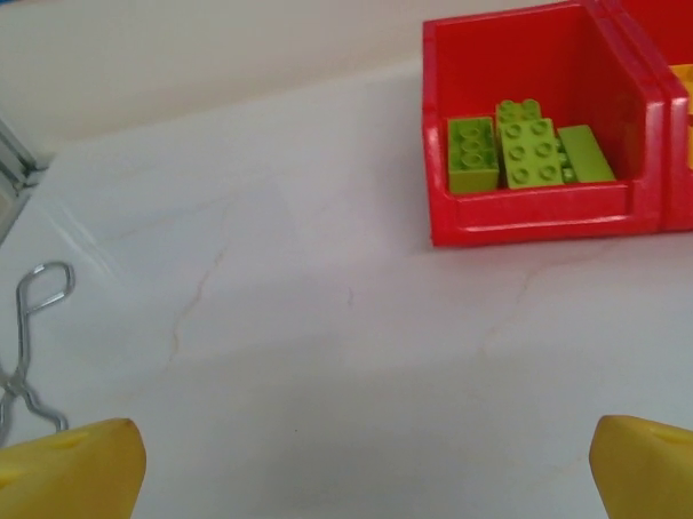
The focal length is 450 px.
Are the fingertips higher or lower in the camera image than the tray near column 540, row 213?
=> Lower
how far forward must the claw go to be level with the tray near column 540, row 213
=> About 16.6 cm
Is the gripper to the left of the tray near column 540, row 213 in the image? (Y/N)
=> Y
